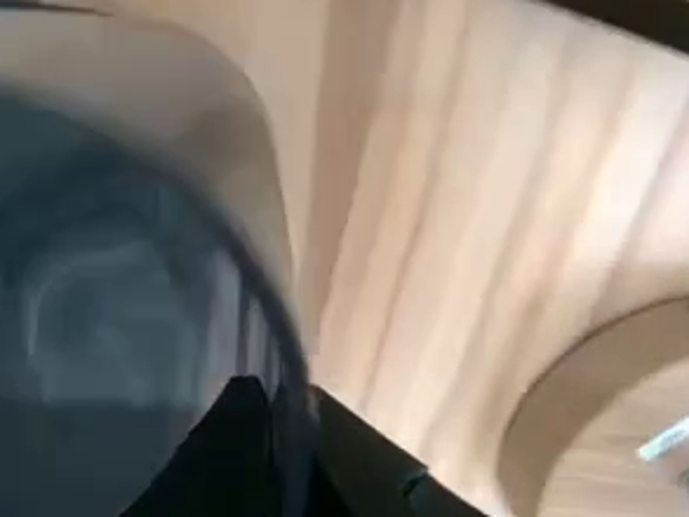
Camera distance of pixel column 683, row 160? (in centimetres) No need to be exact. 32 cm
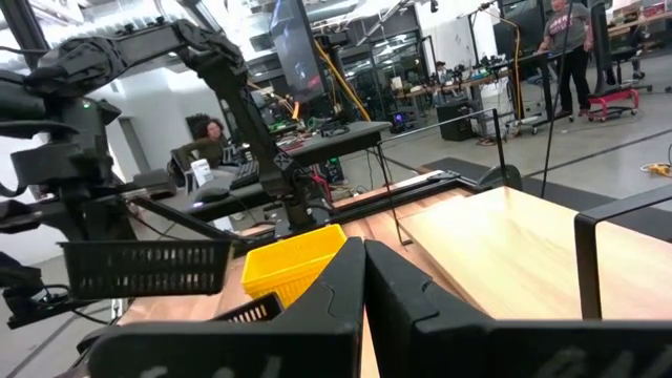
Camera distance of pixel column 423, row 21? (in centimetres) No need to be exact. 428 cm
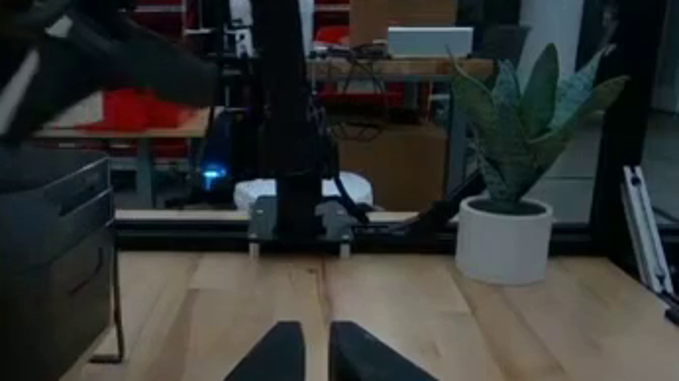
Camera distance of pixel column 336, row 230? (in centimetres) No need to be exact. 78 cm
